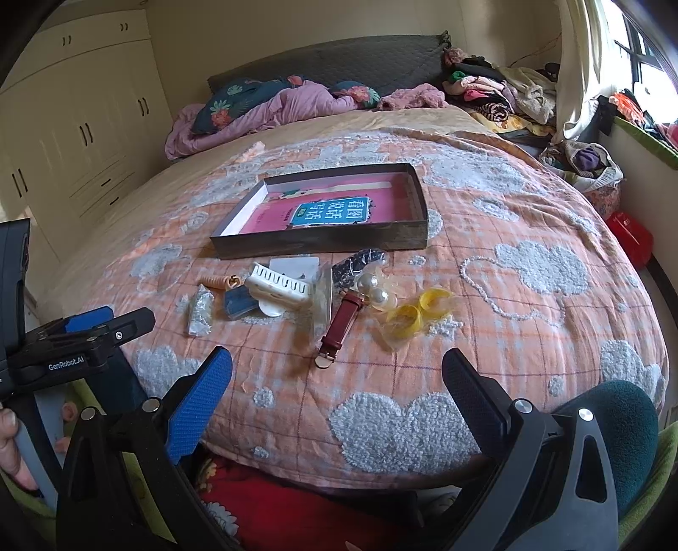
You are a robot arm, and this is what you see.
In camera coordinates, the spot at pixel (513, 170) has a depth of 45.0 centimetres.
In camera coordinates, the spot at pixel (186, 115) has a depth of 138.5 centimetres.
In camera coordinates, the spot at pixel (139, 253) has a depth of 46.1 centimetres.
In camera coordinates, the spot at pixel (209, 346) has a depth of 26.3 centimetres.
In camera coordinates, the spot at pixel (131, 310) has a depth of 33.0 centimetres.
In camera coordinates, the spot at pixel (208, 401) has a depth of 8.5 centimetres.
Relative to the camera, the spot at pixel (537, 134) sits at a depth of 109.1 centimetres.
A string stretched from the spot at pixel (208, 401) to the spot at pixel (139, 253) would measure 55.5 centimetres.
